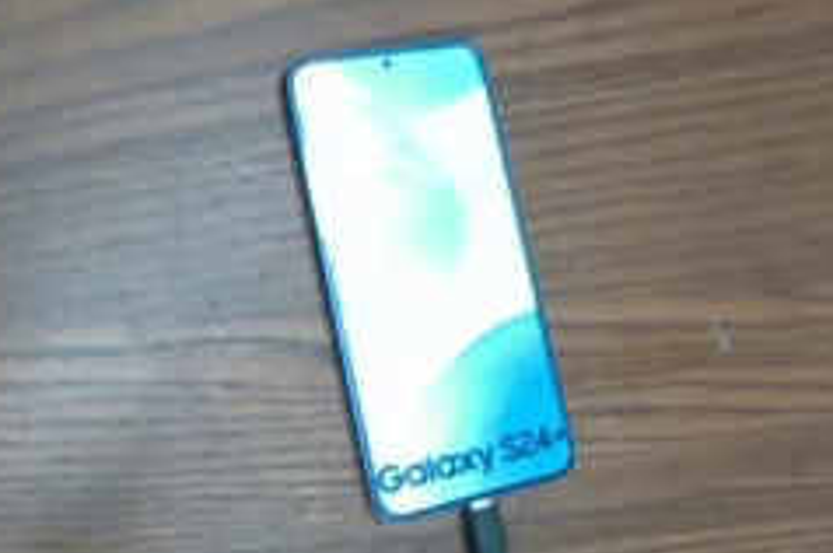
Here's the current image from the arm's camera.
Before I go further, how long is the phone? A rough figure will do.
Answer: Roughly 0.16 meters at its longest.
